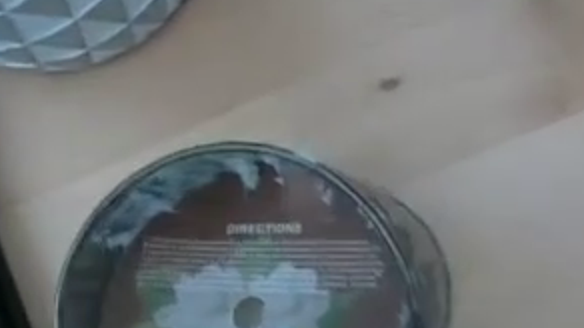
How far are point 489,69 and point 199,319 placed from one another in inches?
4.70

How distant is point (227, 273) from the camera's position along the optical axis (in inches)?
5.73

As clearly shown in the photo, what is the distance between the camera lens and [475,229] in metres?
0.198

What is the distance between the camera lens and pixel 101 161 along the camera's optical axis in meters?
0.238

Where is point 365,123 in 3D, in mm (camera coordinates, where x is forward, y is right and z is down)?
(213, 24, -13)

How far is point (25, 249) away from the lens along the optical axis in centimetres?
24.2

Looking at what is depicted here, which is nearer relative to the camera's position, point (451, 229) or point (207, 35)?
point (451, 229)

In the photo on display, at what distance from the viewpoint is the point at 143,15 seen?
22.3 cm

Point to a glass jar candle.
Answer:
(253, 319)

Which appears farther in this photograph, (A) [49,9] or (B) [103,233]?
(A) [49,9]

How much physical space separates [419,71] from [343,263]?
0.095 meters

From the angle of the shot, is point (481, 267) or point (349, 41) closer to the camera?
point (481, 267)

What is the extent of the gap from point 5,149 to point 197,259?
5.05 inches

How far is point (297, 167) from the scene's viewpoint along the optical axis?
0.471 feet

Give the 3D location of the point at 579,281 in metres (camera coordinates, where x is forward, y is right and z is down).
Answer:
(0.187, 0.088, 0.036)

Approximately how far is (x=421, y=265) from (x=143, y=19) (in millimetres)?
128

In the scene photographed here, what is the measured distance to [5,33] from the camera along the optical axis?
0.663ft

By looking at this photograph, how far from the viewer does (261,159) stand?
147mm
